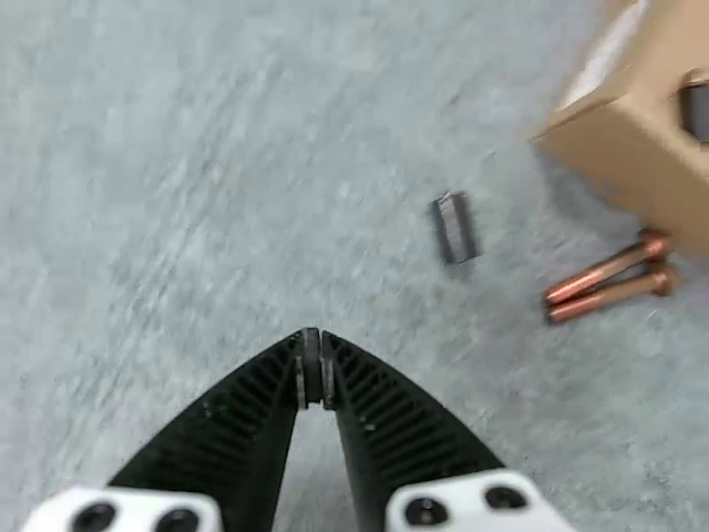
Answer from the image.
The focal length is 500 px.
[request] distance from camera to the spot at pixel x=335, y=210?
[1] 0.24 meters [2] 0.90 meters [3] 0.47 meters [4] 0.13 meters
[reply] [1]
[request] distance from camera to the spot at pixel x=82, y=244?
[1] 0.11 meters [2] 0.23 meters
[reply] [2]
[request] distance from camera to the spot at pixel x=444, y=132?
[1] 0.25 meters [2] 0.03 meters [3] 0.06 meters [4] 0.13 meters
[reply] [1]
